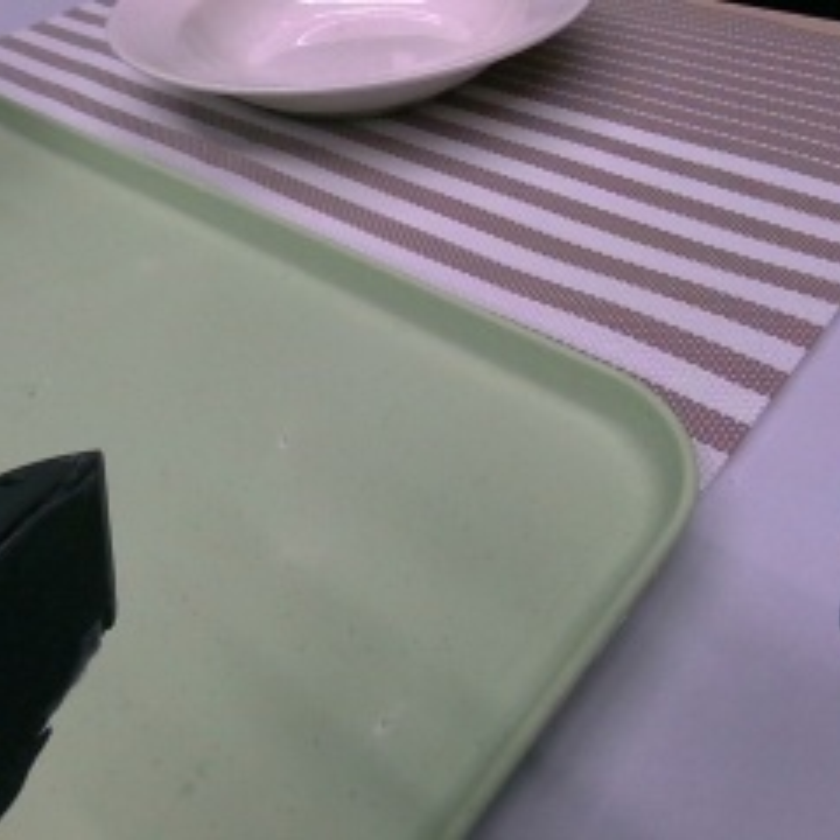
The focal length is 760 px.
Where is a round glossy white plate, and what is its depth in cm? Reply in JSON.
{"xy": [306, 57], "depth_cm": 35.1}
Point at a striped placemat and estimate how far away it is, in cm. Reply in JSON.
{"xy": [656, 190], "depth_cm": 26.2}
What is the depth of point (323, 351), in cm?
21.6
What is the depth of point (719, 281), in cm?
22.5
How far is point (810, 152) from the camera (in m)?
0.27
